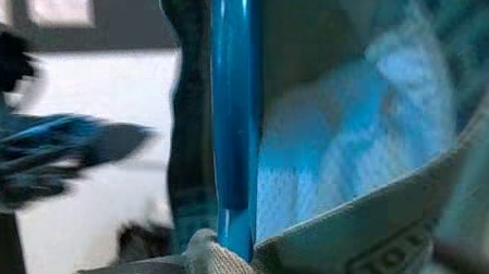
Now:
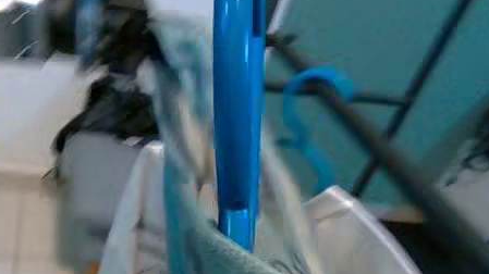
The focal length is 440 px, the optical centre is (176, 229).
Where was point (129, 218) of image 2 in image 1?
out of view
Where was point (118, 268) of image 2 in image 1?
out of view
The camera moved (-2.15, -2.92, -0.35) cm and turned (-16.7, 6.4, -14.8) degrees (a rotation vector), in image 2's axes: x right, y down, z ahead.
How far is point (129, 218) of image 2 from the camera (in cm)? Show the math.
Match in image 1: out of view, so can't triangulate
Estimated depth ≈ 61.2 cm
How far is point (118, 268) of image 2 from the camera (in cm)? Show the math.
Match in image 1: out of view, so can't triangulate
Estimated depth ≈ 66.1 cm
